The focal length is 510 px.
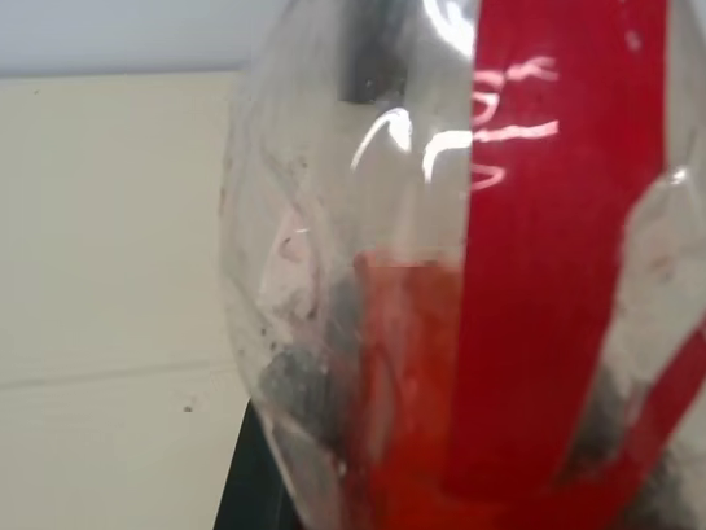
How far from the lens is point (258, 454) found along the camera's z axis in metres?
0.07

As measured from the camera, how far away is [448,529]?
5.9cm

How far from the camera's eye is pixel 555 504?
0.196 ft

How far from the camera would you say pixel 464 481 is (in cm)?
6.5
